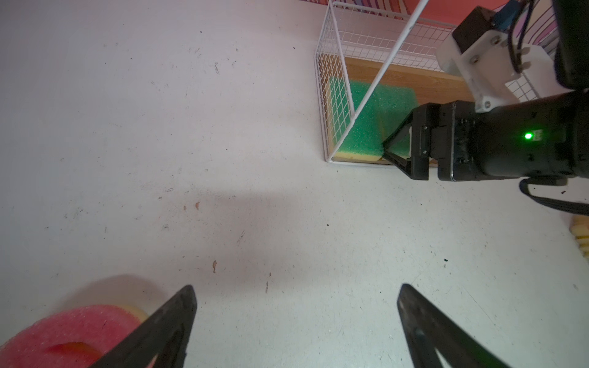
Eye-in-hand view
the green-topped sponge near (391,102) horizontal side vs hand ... Right.
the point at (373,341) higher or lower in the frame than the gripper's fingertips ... Lower.
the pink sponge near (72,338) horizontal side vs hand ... Left.
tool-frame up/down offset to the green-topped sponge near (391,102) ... Up 4.8 cm.
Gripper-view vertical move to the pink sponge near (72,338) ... Down.
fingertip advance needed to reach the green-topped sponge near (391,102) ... 25.3 cm.
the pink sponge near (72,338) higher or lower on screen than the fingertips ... Lower.
